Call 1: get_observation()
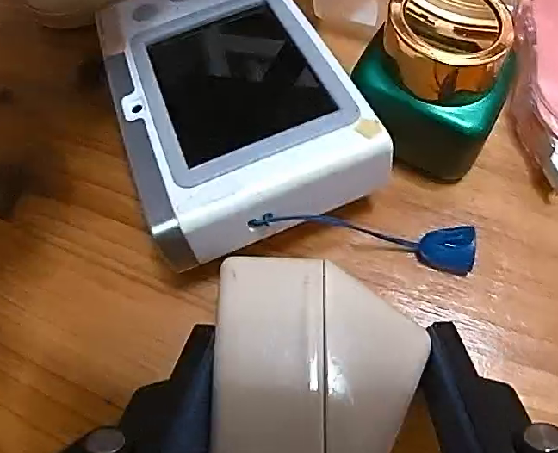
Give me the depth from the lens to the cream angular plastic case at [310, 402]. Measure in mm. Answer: 96mm
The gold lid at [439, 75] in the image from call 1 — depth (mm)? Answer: 109mm
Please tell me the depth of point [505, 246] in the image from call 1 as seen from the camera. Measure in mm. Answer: 129mm
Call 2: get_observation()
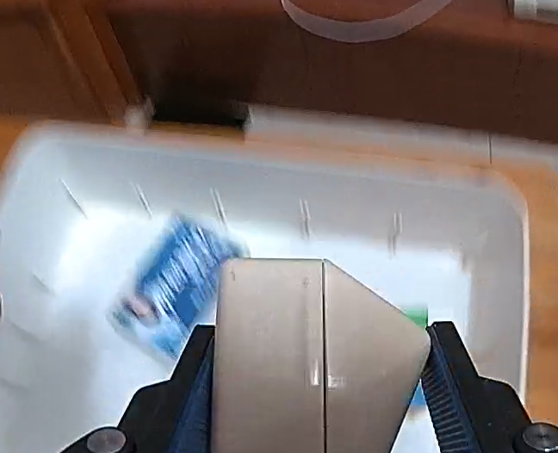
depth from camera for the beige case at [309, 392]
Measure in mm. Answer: 98mm
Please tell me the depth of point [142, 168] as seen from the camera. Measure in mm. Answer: 322mm
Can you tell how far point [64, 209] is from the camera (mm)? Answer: 357mm
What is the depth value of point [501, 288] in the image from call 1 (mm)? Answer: 125mm
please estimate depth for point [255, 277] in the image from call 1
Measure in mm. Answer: 107mm
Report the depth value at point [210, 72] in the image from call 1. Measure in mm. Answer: 125mm
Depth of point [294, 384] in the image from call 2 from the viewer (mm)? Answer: 98mm
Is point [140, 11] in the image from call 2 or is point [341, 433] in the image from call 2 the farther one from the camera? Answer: point [140, 11] in the image from call 2
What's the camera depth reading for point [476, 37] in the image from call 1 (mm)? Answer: 104mm
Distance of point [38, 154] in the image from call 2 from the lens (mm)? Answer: 315mm
